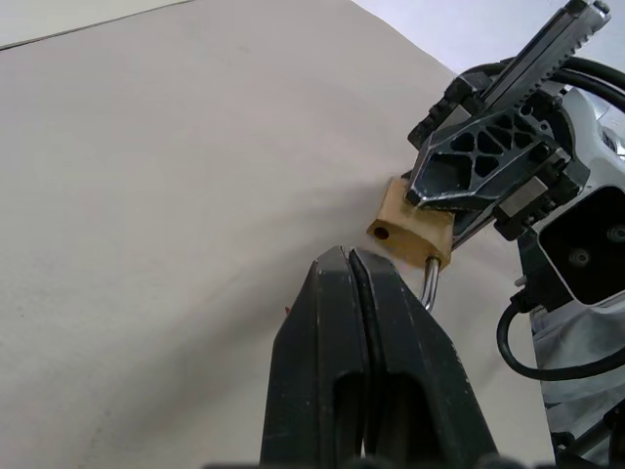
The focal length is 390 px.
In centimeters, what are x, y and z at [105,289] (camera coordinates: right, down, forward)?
(-8.8, 2.3, 16.2)

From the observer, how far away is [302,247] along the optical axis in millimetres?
228

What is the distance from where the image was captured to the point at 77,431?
0.130m

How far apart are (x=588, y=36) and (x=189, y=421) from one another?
7.74 inches

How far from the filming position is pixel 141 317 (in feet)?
0.531

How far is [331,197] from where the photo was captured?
0.269m

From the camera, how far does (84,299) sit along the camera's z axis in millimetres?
156

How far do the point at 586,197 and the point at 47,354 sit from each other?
220mm

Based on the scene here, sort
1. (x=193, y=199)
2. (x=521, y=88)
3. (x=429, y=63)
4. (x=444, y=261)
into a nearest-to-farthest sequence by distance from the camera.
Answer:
(x=444, y=261) < (x=521, y=88) < (x=193, y=199) < (x=429, y=63)

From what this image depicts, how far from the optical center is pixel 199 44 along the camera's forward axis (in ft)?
1.059

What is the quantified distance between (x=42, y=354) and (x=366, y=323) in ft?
0.434

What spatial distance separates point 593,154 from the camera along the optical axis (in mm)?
158

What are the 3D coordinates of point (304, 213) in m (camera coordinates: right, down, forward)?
(-0.005, -0.014, 0.247)

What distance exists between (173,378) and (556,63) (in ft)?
0.606

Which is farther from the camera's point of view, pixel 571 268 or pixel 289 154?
pixel 289 154

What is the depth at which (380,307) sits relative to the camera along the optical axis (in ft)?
0.226

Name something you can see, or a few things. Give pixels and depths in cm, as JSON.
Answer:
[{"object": "shackle", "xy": [427, 283], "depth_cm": 11.0}]

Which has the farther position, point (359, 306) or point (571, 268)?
point (571, 268)
